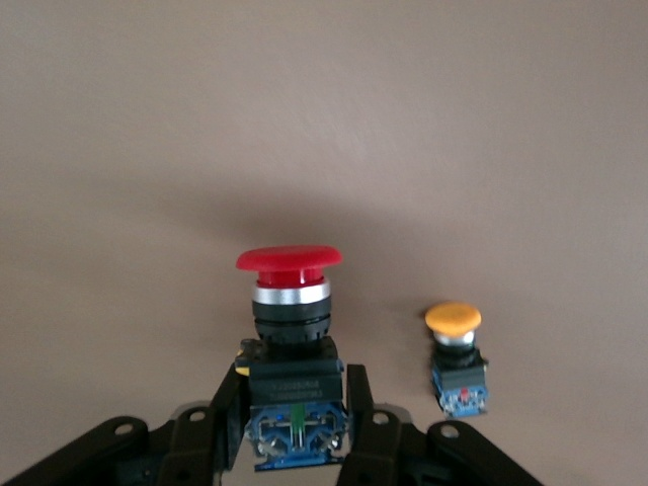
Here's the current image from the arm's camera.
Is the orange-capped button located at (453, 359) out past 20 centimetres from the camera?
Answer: yes
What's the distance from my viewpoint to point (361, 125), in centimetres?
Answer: 28.5 centimetres
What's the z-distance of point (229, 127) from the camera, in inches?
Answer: 11.2 inches
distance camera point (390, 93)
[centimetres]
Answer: 28.1 centimetres
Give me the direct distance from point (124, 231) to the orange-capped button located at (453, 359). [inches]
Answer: 10.5 inches
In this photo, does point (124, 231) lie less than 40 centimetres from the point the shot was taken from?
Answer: yes
